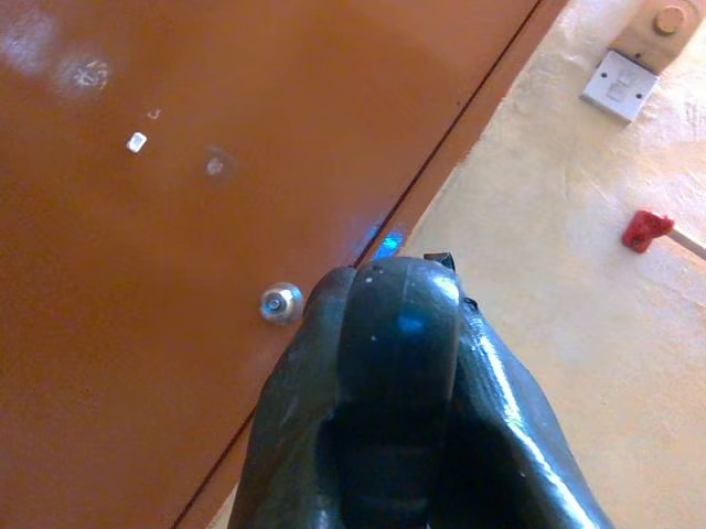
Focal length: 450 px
<question>How far is the spot at pixel x=514, y=130 from me, looking through this camera?
(1) 580.9cm
(2) 61.5cm
(3) 274.8cm
(4) 130.0cm</question>
<answer>2</answer>
<question>Say which is more distant from the camera: the spot at pixel x=512, y=122 or the spot at pixel x=447, y=396.
(1) the spot at pixel x=447, y=396
(2) the spot at pixel x=512, y=122</question>
<answer>2</answer>
<question>Compute the depth of the spot at pixel x=654, y=378 in camera coordinates.
(1) 57.8cm
(2) 103.1cm</question>
<answer>1</answer>
<question>Quick check: how far is the spot at pixel x=670, y=432 from the spot at pixel x=681, y=233?
(1) 25.7cm
(2) 44.2cm</question>
<answer>1</answer>
<question>Measure how far the spot at pixel x=654, y=378 and the spot at pixel x=514, y=130 are from each other.
(1) 37.2cm
(2) 372.1cm
(3) 80.2cm
(4) 172.7cm</question>
<answer>1</answer>
